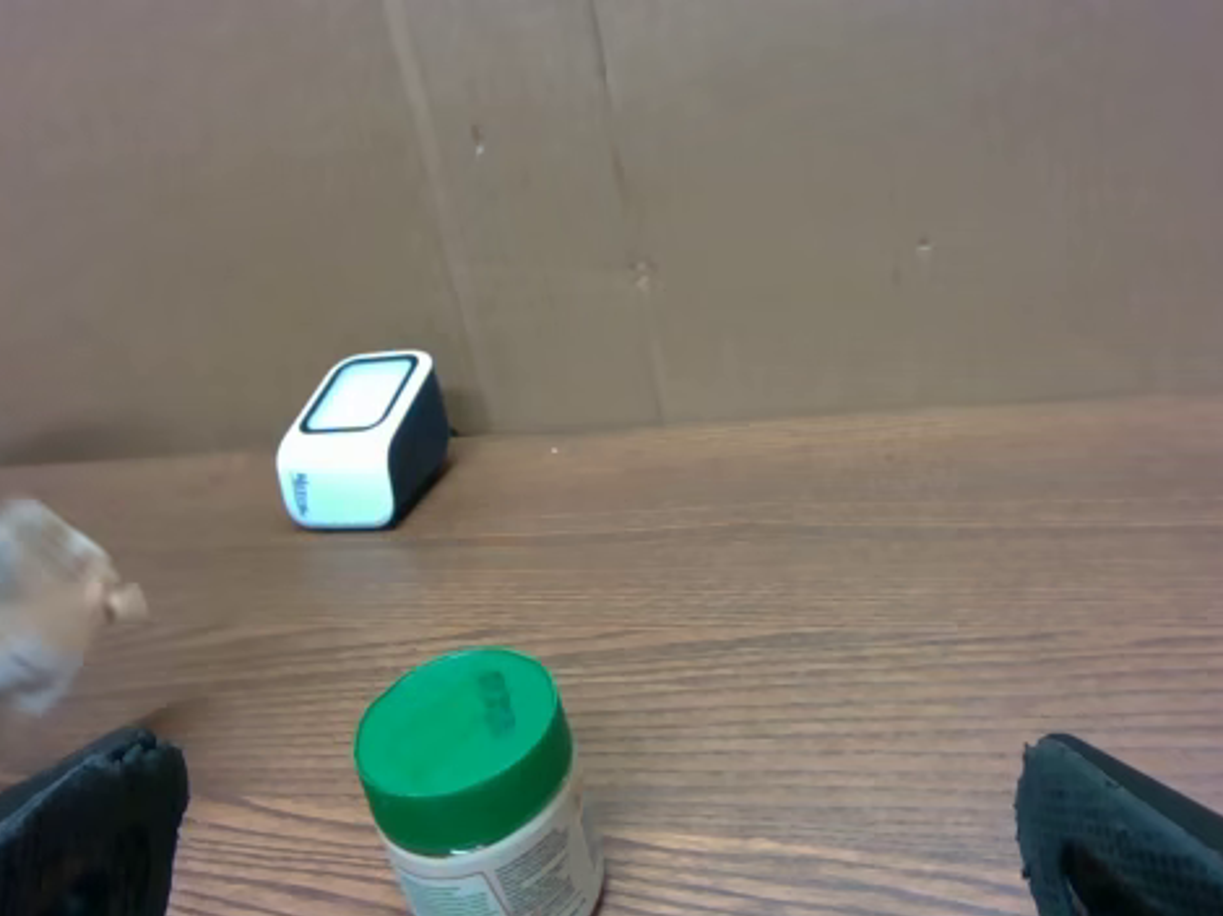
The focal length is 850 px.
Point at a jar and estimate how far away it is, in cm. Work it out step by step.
Pixel: (464, 758)
Edge pixels: (381, 830), (580, 776)
Apparent span = sqrt((580 - 381)^2 + (830 - 776)^2) = 206 px
Physical span ≈ 6.1 cm
Distance = focal length * physical span / apparent span = 850 * 6.1 / 206 = 25.2 cm
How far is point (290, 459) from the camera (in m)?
0.577
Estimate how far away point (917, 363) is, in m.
0.593
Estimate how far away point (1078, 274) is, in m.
0.541
